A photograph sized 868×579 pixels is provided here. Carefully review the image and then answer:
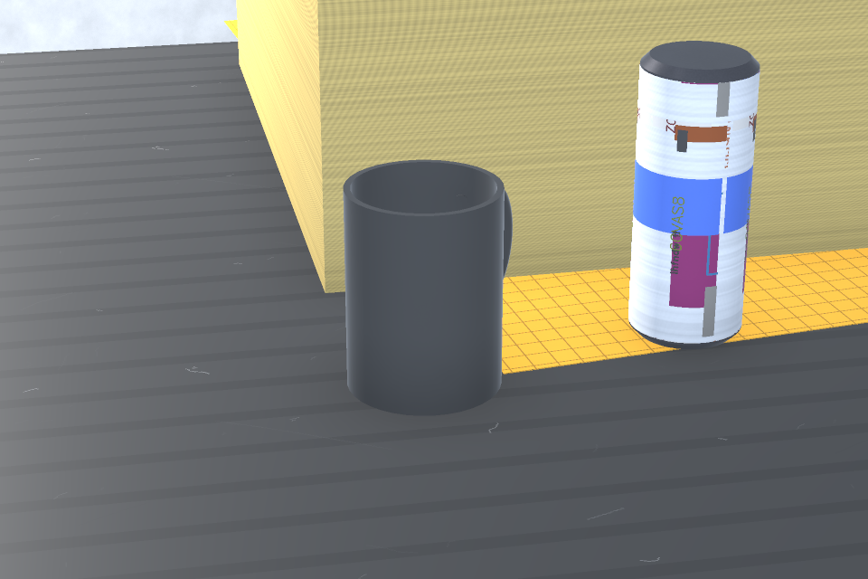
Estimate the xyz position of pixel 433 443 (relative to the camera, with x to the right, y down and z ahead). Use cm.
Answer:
(0.0, 6.4, 77.7)

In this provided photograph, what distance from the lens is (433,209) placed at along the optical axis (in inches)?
32.70

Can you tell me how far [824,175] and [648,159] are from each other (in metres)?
0.158

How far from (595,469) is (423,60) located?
9.16 inches

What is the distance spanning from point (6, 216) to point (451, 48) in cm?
28.5

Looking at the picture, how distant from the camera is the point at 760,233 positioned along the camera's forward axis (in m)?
0.956

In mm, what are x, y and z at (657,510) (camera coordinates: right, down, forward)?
(87, 86, 726)

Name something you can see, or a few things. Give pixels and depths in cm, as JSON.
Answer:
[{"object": "can", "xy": [693, 192], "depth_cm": 82.4}]

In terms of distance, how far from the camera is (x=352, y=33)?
870 mm

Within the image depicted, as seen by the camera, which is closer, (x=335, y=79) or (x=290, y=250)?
(x=335, y=79)

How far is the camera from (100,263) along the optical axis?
955mm

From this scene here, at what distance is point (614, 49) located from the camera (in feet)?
2.952

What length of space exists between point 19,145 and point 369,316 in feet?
1.358

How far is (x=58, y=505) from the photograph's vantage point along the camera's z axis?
730mm

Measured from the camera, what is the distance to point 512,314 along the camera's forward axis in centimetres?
89.5

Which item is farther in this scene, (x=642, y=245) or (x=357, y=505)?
(x=642, y=245)

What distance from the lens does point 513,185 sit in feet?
3.010
